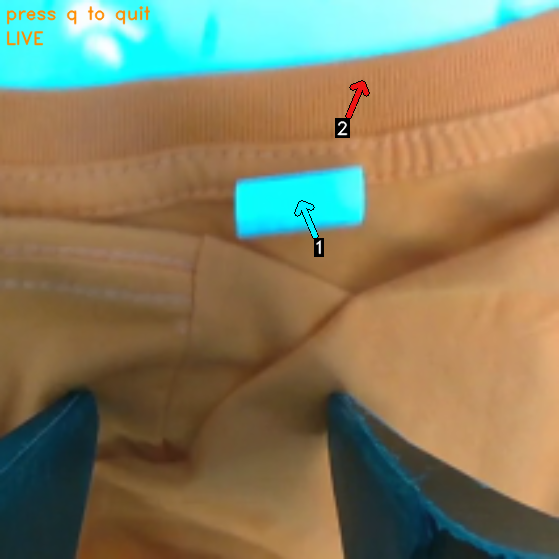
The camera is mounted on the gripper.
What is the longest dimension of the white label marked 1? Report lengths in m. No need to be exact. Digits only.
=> 0.03
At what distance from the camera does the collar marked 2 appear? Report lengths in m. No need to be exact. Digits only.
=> 0.13
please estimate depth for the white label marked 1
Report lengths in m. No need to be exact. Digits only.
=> 0.13
